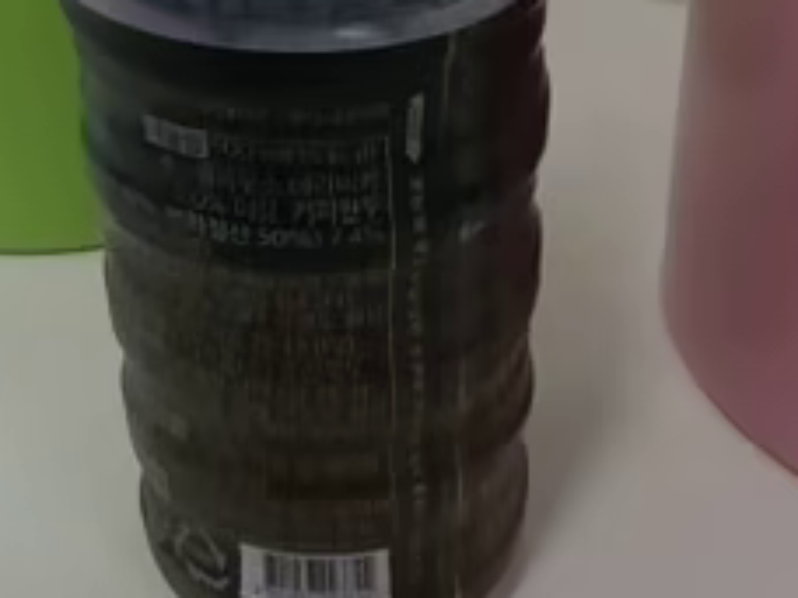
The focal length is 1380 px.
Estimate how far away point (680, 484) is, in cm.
26.3
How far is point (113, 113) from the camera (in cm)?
17.7
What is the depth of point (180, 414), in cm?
20.3
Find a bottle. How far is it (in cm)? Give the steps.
Position in the image: (306, 47)
Edges: (71, 29), (544, 29)
Apparent span = 544 - 71 = 473 px
Actual span ≈ 6.0 cm
Distance from the camera = focal length × actual span / apparent span = 1380 × 6.0 / 473 = 17.5 cm
